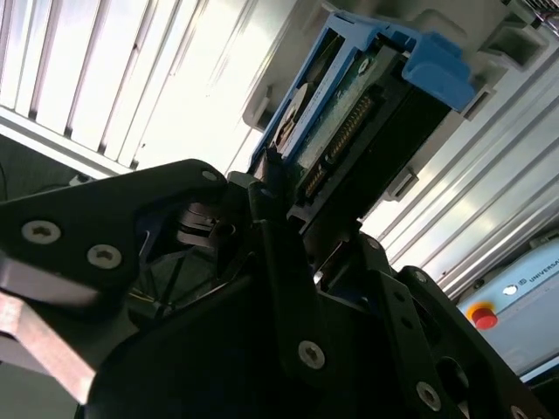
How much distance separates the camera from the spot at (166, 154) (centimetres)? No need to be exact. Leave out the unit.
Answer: 41
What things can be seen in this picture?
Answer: There is a black gripper with screws, a blue and black part in a grey fixture, a grooved metallic surface, and a blue-grey device with a red button.
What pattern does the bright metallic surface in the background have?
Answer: It has long, straight parallel grooves.
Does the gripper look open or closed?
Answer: Mostly closed
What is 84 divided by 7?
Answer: 12
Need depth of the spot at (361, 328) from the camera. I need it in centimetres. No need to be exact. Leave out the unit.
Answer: 8
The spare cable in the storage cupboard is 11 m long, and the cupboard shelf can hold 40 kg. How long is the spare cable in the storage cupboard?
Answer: The spare cable is 11 m long.
